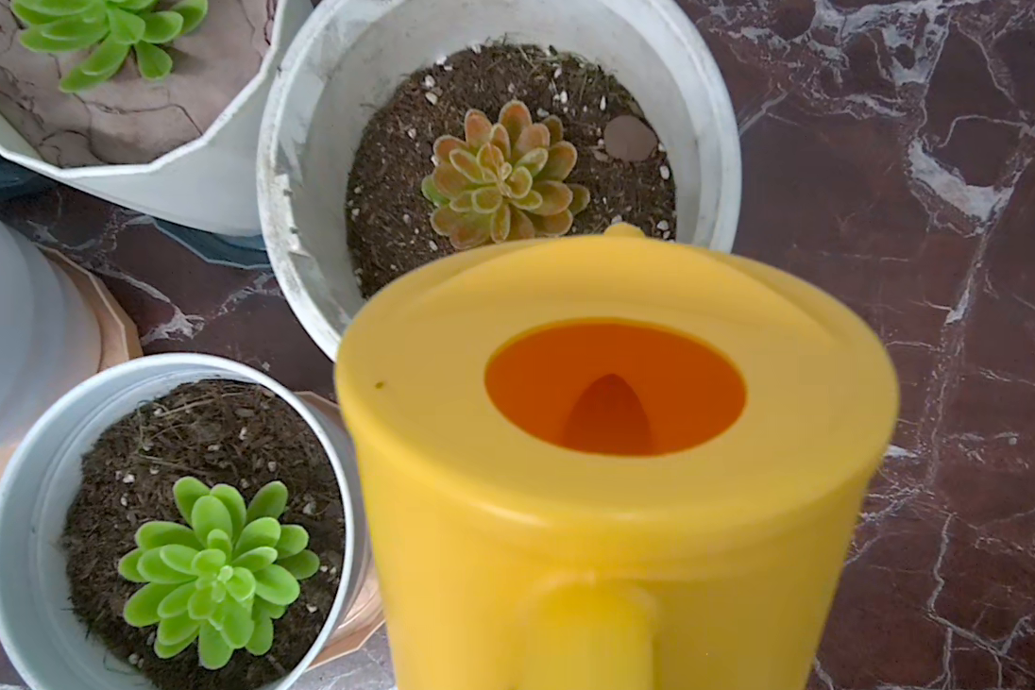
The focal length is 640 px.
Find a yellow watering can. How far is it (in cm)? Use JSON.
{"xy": [596, 546], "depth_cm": 7.5}
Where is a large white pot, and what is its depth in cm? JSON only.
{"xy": [193, 185], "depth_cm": 25.3}
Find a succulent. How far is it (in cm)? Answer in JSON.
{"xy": [224, 566], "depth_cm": 23.4}
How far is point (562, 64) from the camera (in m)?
0.266
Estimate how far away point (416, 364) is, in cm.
9.8
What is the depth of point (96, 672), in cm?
24.4
